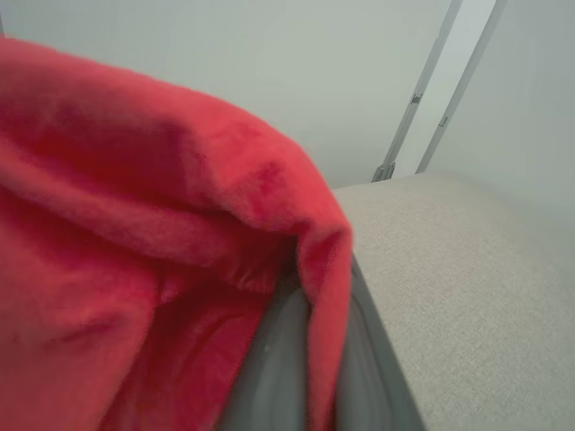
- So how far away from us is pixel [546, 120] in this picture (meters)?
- 0.649 meters
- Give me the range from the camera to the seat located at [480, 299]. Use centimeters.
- 32.7 centimeters
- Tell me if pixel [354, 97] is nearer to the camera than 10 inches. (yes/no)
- no
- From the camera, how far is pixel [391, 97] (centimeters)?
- 87.4 centimeters
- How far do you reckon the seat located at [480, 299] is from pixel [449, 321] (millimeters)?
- 68 millimeters
